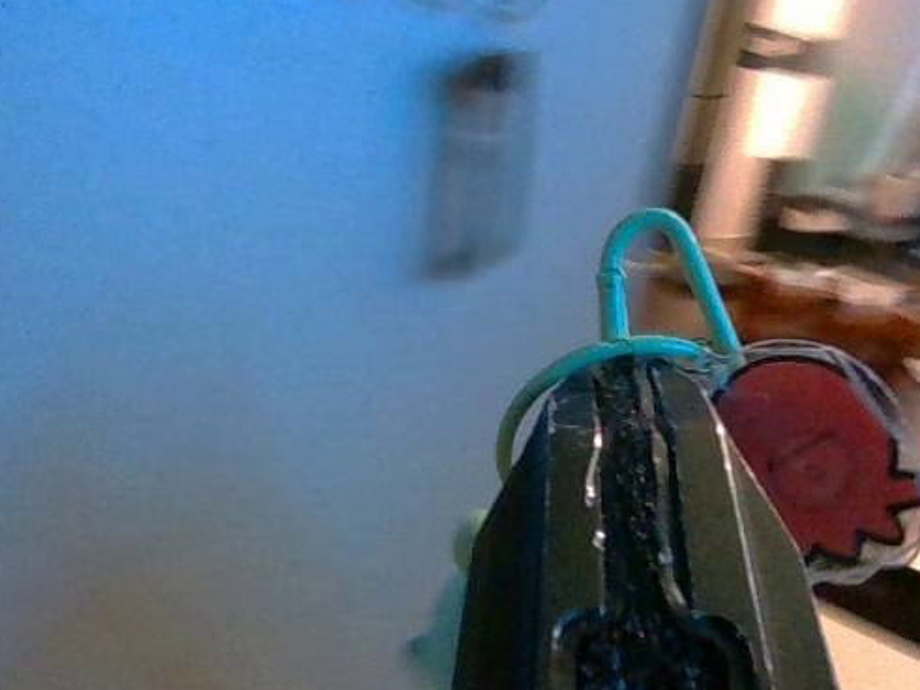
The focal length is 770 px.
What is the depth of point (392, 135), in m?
0.352
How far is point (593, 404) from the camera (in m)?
0.091
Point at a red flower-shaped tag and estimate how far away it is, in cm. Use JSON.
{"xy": [816, 458], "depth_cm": 10.7}
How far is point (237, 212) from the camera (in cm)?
31.0
